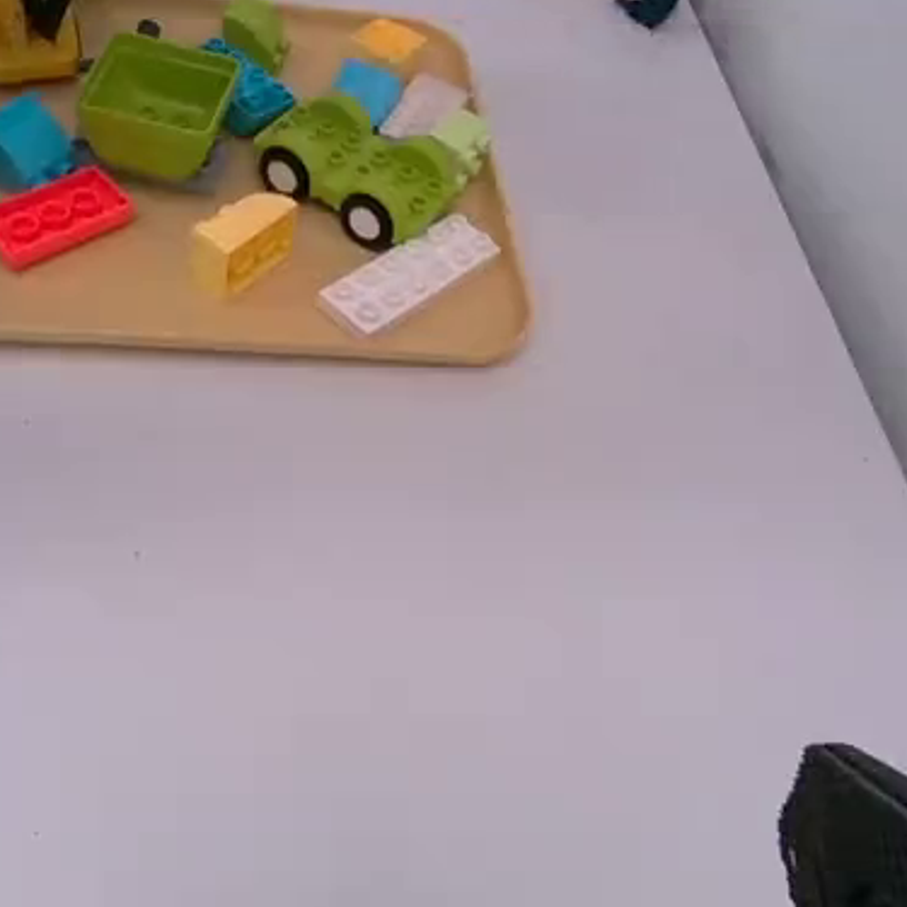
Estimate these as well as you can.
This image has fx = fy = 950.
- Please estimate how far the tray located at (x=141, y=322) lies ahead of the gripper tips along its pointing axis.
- 329 millimetres
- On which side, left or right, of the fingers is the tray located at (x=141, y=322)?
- left
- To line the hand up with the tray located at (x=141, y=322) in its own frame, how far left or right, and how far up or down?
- left: 87 millimetres and down: 56 millimetres
